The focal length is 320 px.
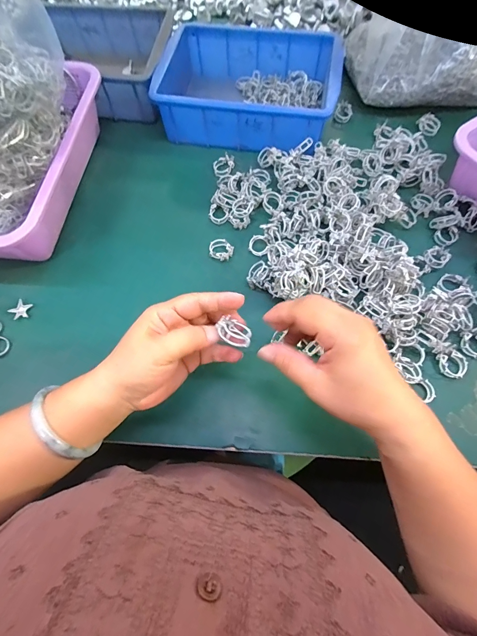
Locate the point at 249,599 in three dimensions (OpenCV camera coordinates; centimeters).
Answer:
(0.6, 14.6, 16.4)

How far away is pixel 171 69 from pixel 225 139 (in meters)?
0.12

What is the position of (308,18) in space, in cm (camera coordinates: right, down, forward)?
(11.6, -49.2, 52.0)

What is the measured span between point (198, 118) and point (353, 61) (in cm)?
26.4

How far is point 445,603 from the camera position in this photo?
22.4 centimetres

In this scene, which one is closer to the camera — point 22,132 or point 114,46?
point 22,132

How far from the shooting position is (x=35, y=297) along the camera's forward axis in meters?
0.38

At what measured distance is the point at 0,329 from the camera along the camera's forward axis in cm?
36.2

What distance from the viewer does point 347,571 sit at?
185 mm

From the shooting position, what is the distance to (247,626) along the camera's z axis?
0.15m

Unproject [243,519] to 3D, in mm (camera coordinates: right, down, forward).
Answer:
(3, 133, 208)

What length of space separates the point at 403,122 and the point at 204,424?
1.664 feet

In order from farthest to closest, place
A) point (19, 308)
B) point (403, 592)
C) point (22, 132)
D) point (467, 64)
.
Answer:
point (467, 64) → point (19, 308) → point (22, 132) → point (403, 592)

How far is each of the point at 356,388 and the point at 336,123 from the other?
0.45 metres

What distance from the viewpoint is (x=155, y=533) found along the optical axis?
0.18m

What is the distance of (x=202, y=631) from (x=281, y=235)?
0.35m

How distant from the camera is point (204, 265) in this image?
39.4 centimetres

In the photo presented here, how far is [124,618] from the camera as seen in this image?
0.474ft

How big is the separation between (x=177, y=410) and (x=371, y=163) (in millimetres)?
403

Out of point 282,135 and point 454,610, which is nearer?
point 454,610

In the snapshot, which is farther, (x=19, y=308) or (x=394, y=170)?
(x=394, y=170)

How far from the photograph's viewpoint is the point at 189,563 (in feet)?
0.57

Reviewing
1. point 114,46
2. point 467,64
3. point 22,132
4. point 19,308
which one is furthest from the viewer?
point 114,46
